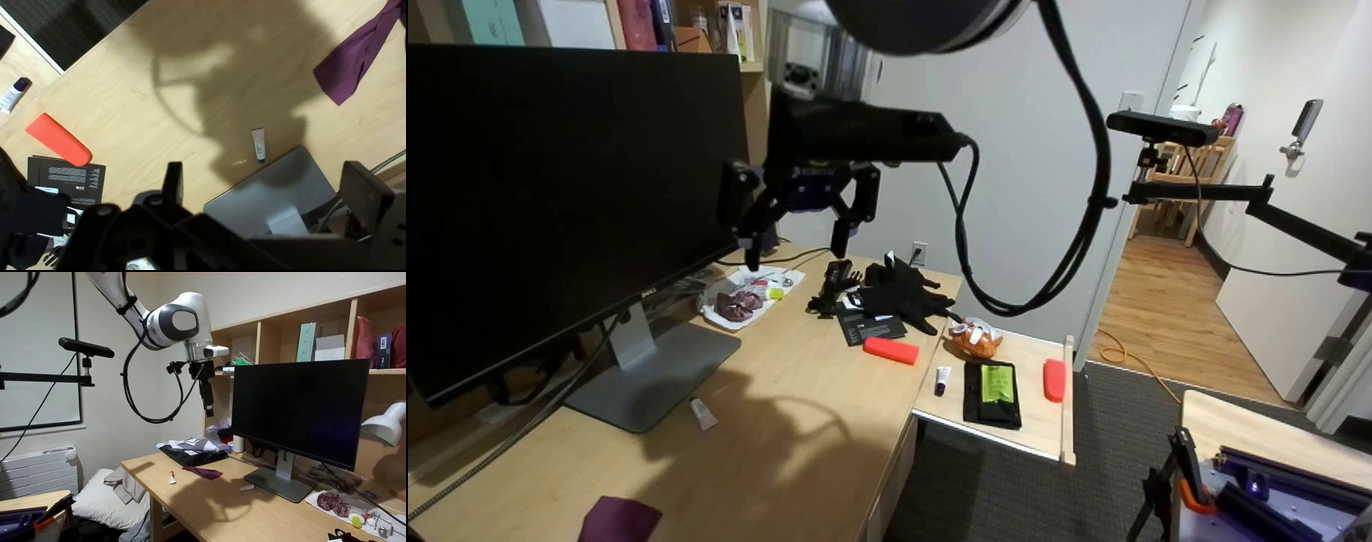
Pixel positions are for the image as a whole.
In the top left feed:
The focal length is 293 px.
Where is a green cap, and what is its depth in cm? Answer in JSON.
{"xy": [261, 160], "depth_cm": 56.1}
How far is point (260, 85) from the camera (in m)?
0.488
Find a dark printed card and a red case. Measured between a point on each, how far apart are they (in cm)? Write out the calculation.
Dark printed card: at (71, 177), depth ≈ 53.2 cm
Red case: at (59, 139), depth ≈ 48.1 cm
Difference across the image ≈ 6.8 cm
Depth difference = 53.2 - 48.1 = 5.1 cm
Straight-line distance = √(difference across the image² + depth difference²) = √(6.8² + 5.1²) = 8.5 cm
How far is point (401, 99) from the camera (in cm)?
53.1
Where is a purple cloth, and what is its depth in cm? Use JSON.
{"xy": [351, 63], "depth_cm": 47.6}
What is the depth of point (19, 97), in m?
0.517
